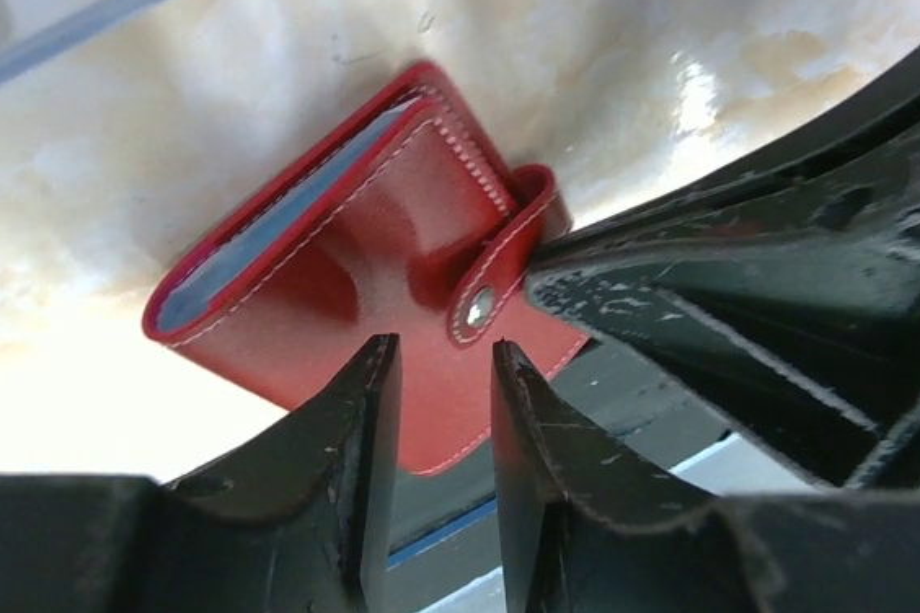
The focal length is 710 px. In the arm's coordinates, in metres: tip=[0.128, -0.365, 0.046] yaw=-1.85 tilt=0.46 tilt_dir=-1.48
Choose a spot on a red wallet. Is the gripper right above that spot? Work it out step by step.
Red wallet: at (379, 243)
Where the gripper would land: (407, 304)
Offset right in the picture ≈ -0.006 m
Offset up in the picture ≈ 0.019 m
Picture right, in the arm's axes = (cos(yaw), sin(yaw)) = (cos(-1.85), sin(-1.85)) = (-0.276, -0.961)
Picture up, in the arm's axes = (-sin(yaw), cos(yaw)) = (0.961, -0.276)
Move = offset right × picture right + offset up × picture up = -0.006 × (-0.276, -0.961) + 0.019 × (0.961, -0.276) = (0.020, 0.001) m
Goal = tip + move = (0.128, -0.365) + (0.020, 0.001) = (0.148, -0.364) m
Distance to move = √(0.020² + 0.001²) = 0.02002 m
Lined up (within 0.02 m)? 0.02002 ≥ 0.02, so no
